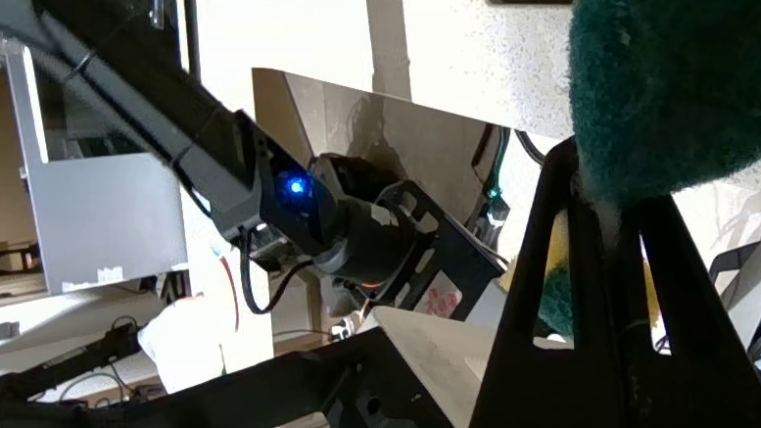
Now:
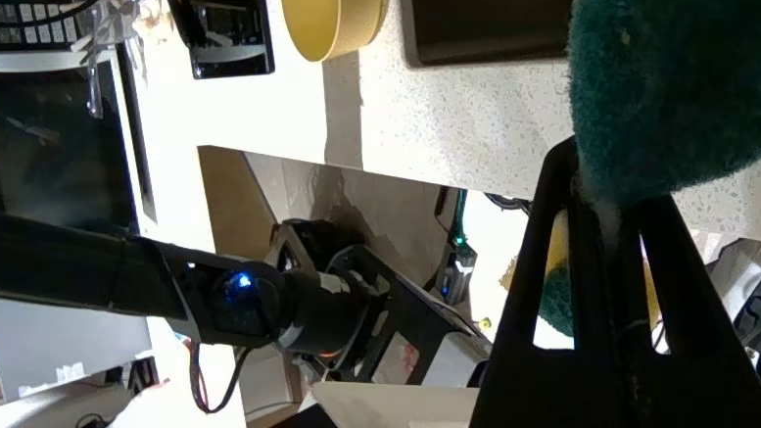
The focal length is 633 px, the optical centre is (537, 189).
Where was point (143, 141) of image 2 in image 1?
[198, 56]
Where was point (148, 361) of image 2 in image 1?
[182, 274]
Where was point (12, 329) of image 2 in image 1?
[64, 224]
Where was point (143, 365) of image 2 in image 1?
[177, 277]
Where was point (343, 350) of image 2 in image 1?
[386, 282]
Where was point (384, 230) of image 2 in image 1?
[419, 175]
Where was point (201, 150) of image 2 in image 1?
[255, 72]
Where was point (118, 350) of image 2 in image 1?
[156, 259]
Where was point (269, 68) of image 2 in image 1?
out of view
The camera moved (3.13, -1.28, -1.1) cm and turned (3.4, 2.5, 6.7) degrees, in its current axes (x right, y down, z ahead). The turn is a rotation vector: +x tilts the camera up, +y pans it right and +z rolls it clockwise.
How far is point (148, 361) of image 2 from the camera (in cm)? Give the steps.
Match in image 1: (182, 274)
Lens distortion: small
Corrected for the turn = (182, 274) rotated by (-3.4, -2.5, -6.7) degrees = (155, 359)
Shift in x = 155 - 148 = 7 px, too small to triangulate
Depth ≈ 189.5 cm
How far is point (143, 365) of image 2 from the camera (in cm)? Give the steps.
Match in image 1: (177, 277)
Lens distortion: small
Corrected for the turn = (177, 277) rotated by (-3.4, -2.5, -6.7) degrees = (150, 363)
Shift in x = 150 - 143 = 7 px, too small to triangulate
Depth ≈ 190.4 cm
